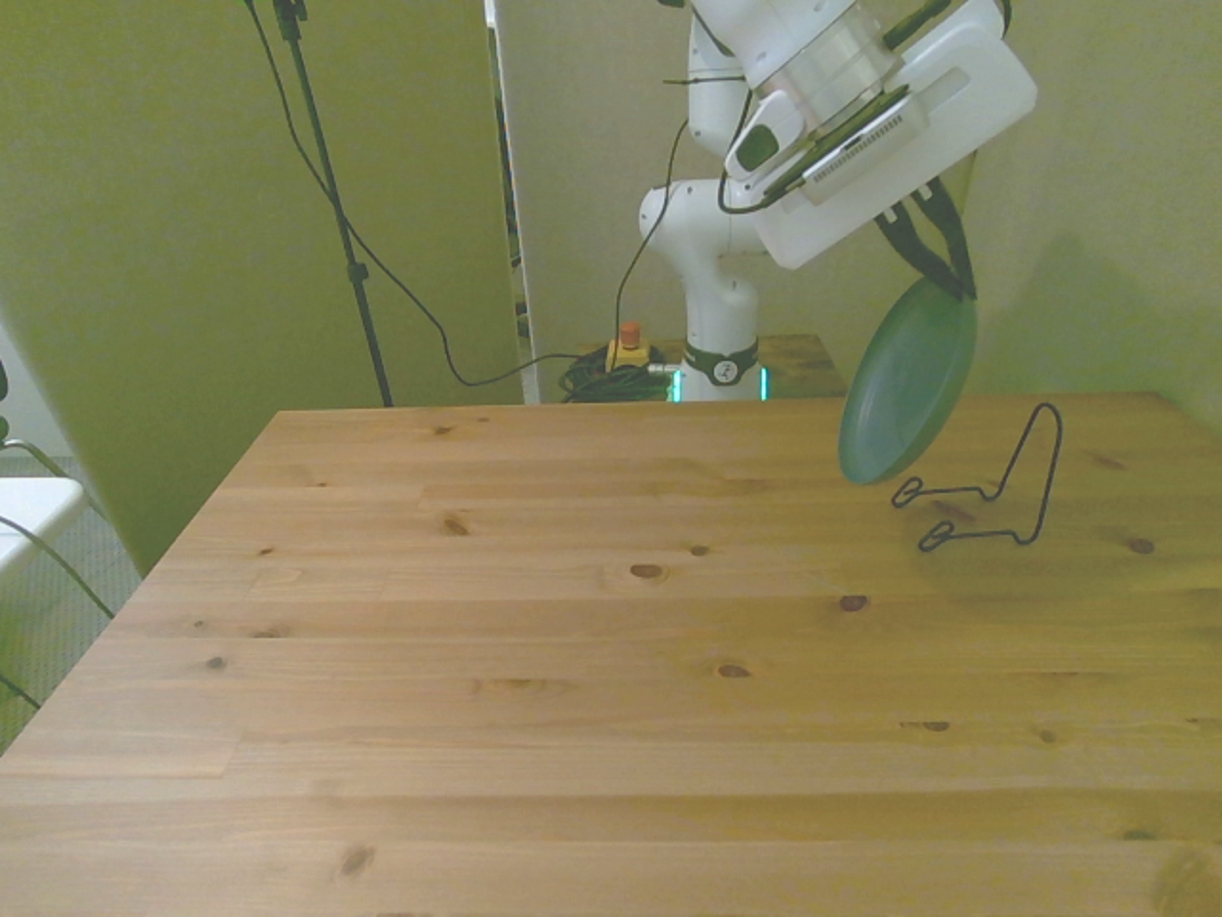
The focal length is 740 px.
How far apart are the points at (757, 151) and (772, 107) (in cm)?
3.1
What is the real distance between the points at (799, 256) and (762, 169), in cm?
7.6
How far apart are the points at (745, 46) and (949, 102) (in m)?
0.138
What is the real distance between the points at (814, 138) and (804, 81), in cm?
4.9
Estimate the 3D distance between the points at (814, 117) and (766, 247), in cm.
10.3
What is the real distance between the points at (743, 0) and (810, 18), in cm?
4.3
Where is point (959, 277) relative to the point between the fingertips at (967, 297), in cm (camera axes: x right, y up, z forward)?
-1.4, 1.1, -1.7
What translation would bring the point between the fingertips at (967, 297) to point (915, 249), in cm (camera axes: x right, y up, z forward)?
-4.7, 3.1, -1.9
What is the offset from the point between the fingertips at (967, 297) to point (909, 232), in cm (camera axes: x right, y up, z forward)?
-5.4, 4.2, -2.5
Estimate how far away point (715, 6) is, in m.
0.477
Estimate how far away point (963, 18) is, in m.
0.466
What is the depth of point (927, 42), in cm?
47.9
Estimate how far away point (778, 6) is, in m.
0.461
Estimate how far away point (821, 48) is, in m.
0.466
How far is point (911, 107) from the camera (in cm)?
49.3
